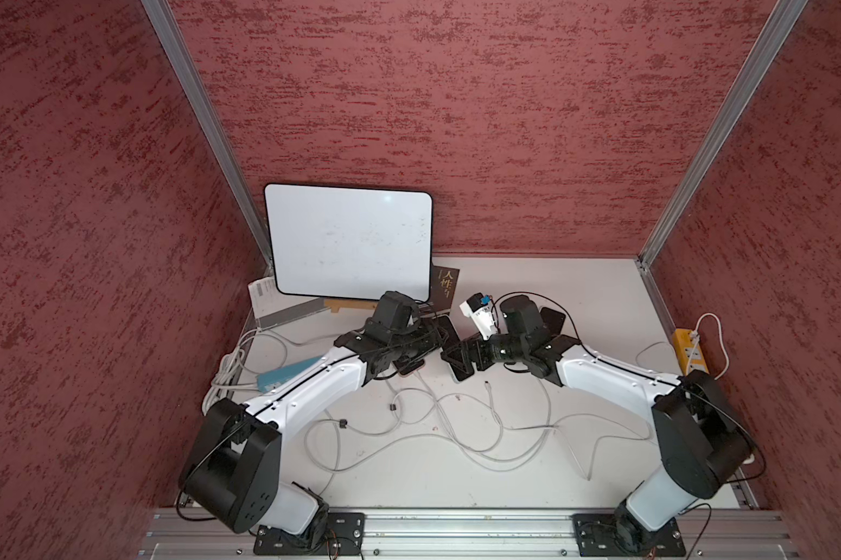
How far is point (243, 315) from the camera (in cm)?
112.5
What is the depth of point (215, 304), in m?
0.982
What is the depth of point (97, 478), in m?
0.641
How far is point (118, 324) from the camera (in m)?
0.682
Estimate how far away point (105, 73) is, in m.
0.655
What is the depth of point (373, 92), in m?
0.881
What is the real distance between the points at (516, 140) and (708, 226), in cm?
53.7
